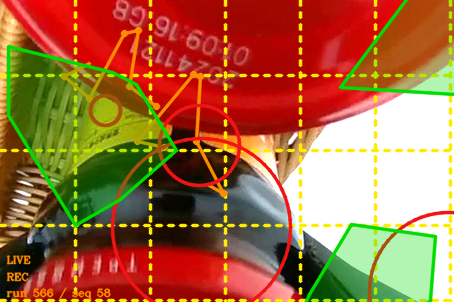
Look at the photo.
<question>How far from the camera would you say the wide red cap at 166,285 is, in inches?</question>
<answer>3.0 inches, roughly.</answer>
